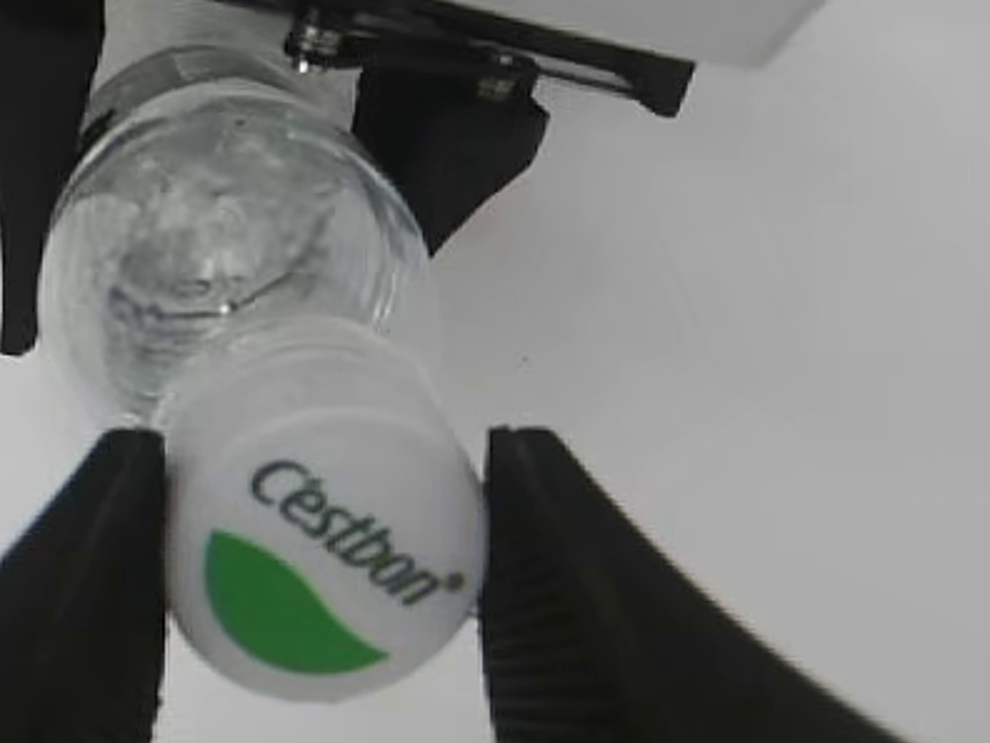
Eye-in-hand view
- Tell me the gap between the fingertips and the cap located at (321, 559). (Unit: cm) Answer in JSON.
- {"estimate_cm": 0.5}
